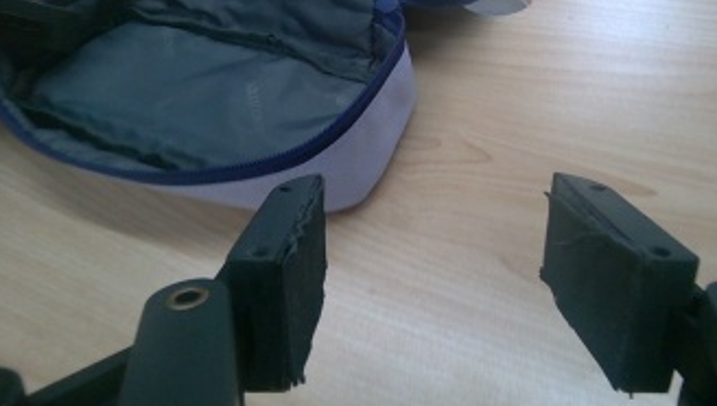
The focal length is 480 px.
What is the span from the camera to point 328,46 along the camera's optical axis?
0.26 metres

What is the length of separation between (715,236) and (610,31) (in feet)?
0.44

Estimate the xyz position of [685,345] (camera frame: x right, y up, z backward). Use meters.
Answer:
(0.047, -0.021, -0.066)

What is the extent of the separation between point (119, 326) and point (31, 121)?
123 millimetres

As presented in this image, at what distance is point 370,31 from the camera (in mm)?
246

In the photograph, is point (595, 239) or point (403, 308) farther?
point (403, 308)

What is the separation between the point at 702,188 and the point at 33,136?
0.973 feet

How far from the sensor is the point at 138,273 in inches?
8.33

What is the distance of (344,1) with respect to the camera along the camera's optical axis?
9.78 inches

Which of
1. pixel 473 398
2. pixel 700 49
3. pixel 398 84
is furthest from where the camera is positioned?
pixel 700 49

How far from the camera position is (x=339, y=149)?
0.19 meters

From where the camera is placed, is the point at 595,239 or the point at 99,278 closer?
the point at 595,239

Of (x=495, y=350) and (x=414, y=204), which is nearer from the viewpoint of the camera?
(x=495, y=350)

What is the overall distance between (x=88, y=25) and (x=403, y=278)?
0.25m

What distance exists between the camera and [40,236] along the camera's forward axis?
231 millimetres

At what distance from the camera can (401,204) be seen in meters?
0.21

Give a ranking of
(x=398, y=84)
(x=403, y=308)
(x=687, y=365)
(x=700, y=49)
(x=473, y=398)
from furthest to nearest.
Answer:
(x=700, y=49) → (x=398, y=84) → (x=403, y=308) → (x=473, y=398) → (x=687, y=365)

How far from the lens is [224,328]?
0.06 metres

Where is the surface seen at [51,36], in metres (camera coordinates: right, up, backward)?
(-0.168, 0.092, -0.269)

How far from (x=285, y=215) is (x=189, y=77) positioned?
213 mm

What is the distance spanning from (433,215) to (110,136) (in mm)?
164

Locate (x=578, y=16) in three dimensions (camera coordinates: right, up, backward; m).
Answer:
(0.129, 0.110, -0.265)

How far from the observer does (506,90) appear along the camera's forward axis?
240mm
